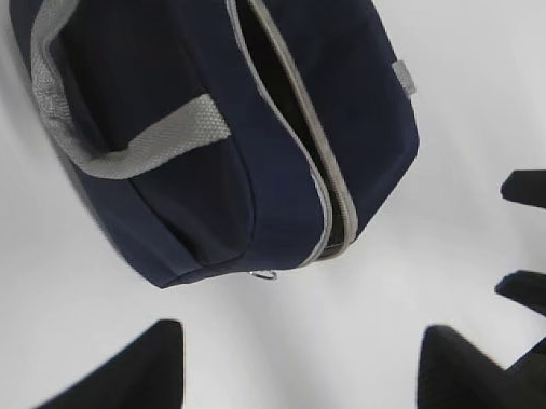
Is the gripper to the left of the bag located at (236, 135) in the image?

no

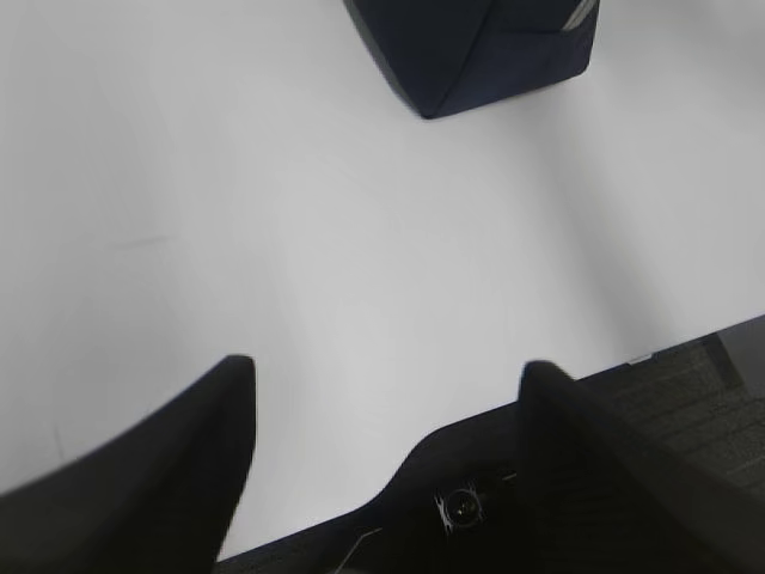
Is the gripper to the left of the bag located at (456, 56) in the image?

yes

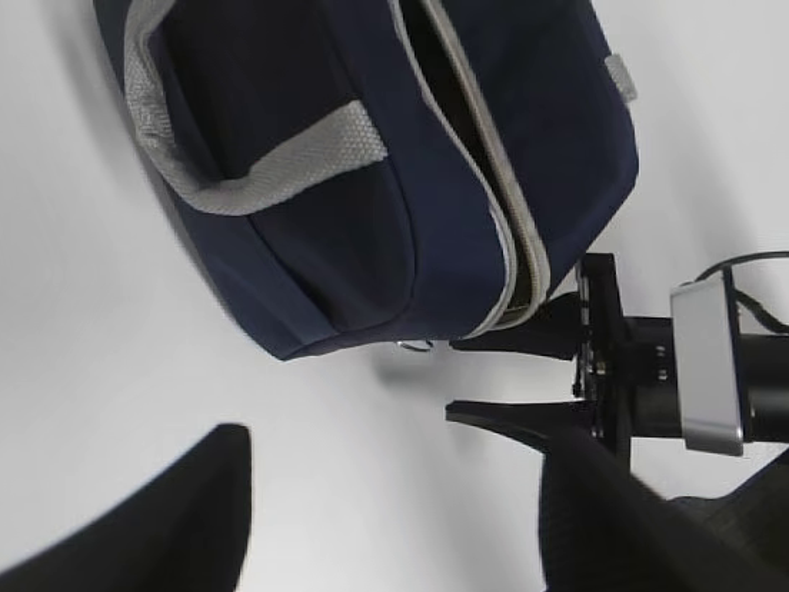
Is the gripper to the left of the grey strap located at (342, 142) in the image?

no

